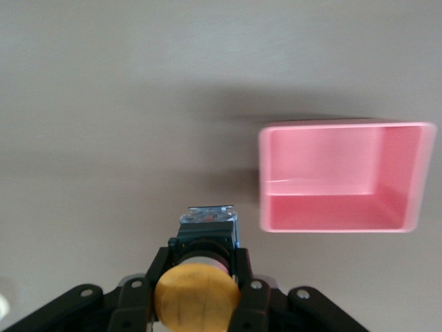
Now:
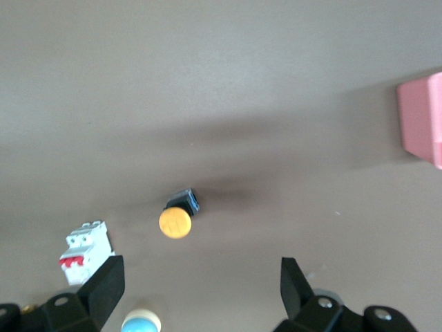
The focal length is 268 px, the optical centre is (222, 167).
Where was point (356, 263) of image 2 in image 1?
hidden
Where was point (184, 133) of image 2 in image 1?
[33, 123]
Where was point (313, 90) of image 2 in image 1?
[174, 107]
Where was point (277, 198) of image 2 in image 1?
[128, 213]
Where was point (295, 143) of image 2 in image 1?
[151, 160]
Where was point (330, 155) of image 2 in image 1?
[187, 181]
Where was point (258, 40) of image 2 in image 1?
[117, 36]
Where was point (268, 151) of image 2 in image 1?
[122, 162]
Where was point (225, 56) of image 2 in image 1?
[79, 46]
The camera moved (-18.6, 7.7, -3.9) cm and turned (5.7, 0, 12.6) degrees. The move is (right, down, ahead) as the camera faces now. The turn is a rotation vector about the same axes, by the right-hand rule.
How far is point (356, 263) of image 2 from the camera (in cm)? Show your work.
Match in image 1: hidden, so can't triangulate
Estimated depth: about 41.3 cm
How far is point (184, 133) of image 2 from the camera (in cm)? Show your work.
Match in image 1: (33, 123)
Lens distortion: small
Corrected for the turn = (33, 123) rotated by (-5.7, 0, -12.6) degrees = (32, 192)
Shift in x = 32 - 184 = -152 px
Pixels from centre = 32 - 222 = -190 px
Depth = (focal length * move right - pixels from centre * move ahead) / shift = (268 * (-18.6) - (-190) * (-3.9)) / (-152) = (-4984.8 - 741) / (-152) = -5725.8 / (-152) = 37.7 cm
